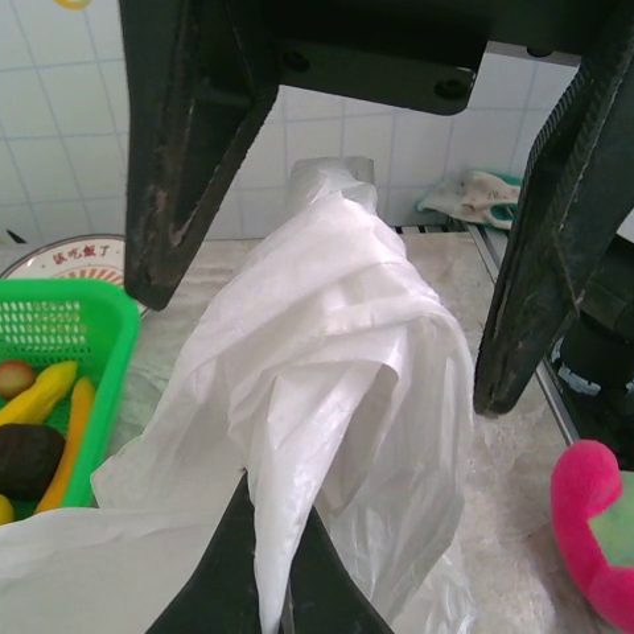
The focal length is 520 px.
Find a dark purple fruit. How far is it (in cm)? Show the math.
Position in the image: (19, 458)
Edges: (4, 494), (31, 425)
Size in the image = √((31 - 4)² + (494 - 425)²) = 74 px
True size ≈ 5.2 cm
Distance from the camera = focal length · true size / size in the image = 520 · 5.2 / 74 = 36.5 cm
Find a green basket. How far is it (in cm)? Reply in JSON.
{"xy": [42, 322], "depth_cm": 47.0}
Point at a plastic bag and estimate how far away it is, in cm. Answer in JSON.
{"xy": [321, 377], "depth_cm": 8.4}
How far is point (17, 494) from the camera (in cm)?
38.1
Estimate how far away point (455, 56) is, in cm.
11.8
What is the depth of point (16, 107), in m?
0.625
